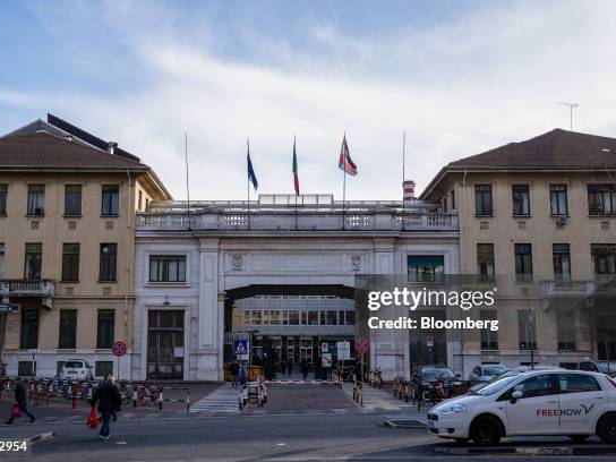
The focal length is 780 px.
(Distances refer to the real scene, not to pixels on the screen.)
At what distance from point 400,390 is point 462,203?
17.2 m

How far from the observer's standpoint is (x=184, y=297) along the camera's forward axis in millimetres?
47295

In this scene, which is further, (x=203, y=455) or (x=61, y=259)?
(x=61, y=259)

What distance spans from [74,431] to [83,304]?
87.4 feet

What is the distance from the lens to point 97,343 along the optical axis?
4669 cm

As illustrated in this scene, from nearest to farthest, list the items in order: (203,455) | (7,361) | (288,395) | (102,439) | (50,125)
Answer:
(203,455) < (102,439) < (288,395) < (7,361) < (50,125)

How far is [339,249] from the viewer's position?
47673mm

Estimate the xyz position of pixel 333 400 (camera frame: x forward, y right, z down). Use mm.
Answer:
(34123, 1109, 7377)

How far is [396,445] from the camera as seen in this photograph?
55.8ft

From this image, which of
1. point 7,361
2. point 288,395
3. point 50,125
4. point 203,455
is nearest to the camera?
point 203,455

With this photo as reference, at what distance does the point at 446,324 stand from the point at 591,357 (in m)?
8.55

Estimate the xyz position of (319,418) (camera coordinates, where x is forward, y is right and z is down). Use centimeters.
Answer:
(2437, 37, 583)

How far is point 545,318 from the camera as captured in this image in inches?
1850

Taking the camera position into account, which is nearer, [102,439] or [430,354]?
[102,439]

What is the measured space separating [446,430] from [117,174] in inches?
1411

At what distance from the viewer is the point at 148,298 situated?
1858 inches

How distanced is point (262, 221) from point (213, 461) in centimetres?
3374

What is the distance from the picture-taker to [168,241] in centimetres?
4787

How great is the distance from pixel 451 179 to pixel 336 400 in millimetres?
20371

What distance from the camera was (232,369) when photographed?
4620 centimetres

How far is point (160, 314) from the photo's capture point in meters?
47.4

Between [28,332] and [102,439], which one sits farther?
[28,332]

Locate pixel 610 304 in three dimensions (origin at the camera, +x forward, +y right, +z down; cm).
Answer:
(4684, 1798, 434)
